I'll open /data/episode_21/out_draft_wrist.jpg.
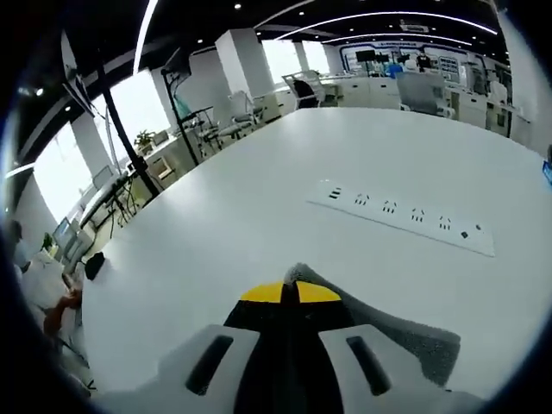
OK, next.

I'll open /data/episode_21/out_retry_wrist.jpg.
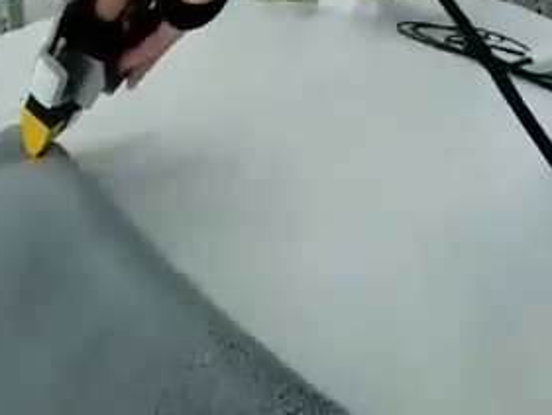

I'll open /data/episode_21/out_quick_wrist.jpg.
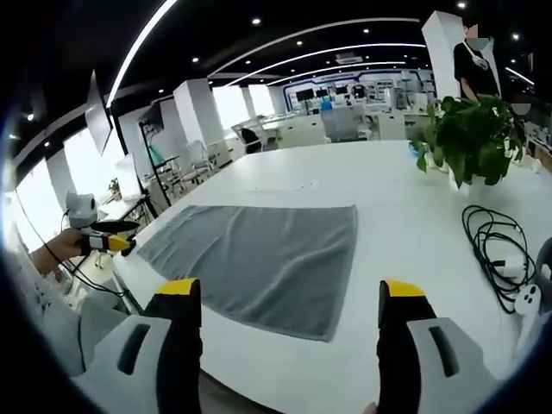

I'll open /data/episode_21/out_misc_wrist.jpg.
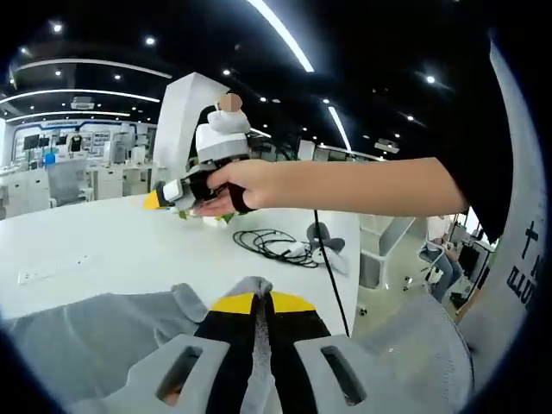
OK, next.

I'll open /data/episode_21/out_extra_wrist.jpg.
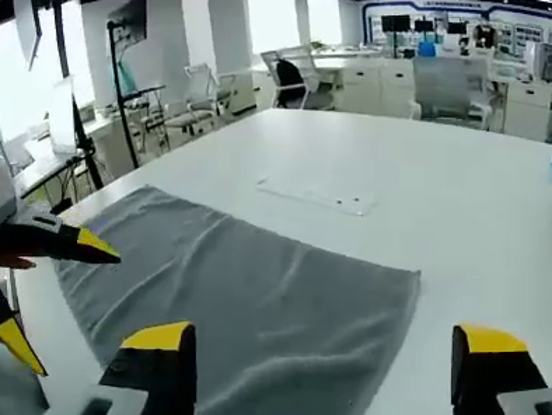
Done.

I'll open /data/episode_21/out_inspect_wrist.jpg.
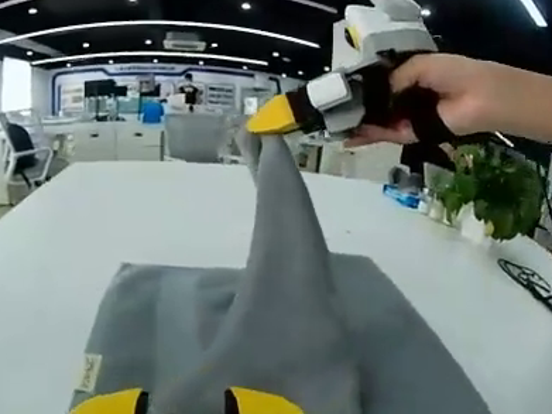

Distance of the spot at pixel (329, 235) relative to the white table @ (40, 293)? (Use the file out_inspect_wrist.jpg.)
48.3 cm

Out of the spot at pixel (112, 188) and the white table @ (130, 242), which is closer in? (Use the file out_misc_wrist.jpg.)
the white table @ (130, 242)

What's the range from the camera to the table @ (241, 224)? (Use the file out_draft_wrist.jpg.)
27.2 cm

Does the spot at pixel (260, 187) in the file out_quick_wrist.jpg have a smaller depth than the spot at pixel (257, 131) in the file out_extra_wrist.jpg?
yes

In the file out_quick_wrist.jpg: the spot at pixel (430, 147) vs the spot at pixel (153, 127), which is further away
the spot at pixel (153, 127)

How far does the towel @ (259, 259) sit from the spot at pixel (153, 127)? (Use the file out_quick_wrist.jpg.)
207.3 cm

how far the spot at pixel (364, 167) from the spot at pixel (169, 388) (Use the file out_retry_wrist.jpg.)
18.5 cm

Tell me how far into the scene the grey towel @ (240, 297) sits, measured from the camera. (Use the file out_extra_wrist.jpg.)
38.0 cm

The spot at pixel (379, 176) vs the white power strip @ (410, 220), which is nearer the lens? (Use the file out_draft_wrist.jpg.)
the white power strip @ (410, 220)

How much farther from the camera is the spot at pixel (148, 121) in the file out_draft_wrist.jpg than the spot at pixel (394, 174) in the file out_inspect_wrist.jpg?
187.2 cm

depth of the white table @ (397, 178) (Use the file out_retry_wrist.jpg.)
25.8 cm

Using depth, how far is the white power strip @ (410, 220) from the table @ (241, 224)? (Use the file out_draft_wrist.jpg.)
23.9 cm

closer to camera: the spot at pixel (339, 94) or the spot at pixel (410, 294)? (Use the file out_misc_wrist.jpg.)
the spot at pixel (410, 294)

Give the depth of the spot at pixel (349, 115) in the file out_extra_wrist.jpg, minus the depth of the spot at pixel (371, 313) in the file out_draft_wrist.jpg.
91.6 cm

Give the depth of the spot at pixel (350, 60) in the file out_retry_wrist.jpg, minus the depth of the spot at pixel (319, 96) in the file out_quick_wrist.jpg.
-482.9 cm

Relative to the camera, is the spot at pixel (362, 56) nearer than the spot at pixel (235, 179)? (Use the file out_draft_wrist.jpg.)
no

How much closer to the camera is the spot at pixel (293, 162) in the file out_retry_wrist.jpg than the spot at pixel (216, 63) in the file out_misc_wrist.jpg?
227.0 cm

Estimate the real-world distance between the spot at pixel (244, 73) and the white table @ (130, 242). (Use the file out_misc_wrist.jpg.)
380.7 cm

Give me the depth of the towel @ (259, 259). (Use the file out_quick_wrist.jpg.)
38.2 cm

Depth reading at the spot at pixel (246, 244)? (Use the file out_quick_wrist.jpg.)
43.3 cm

